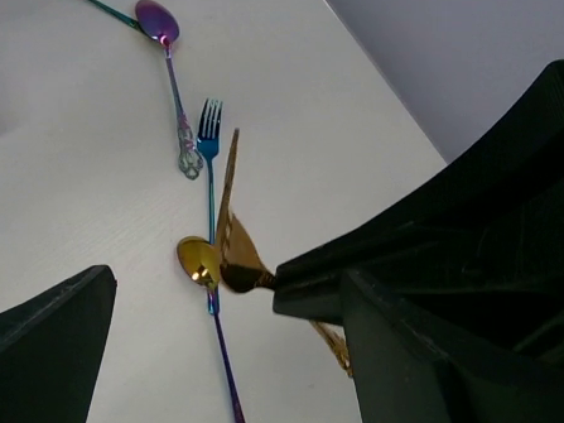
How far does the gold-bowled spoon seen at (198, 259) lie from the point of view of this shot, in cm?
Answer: Approximately 44 centimeters.
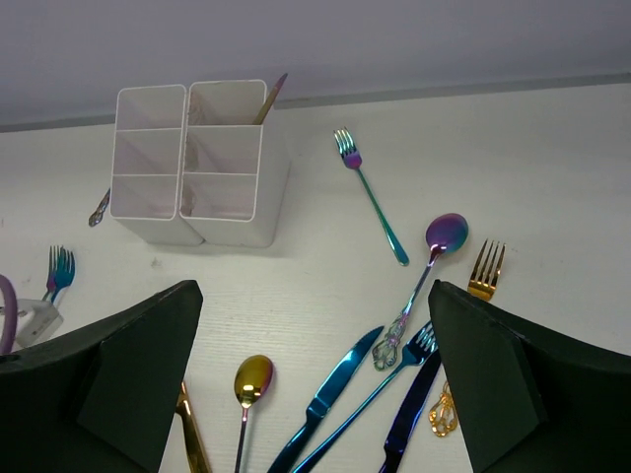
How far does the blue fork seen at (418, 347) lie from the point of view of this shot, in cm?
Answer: Approximately 40 centimeters.
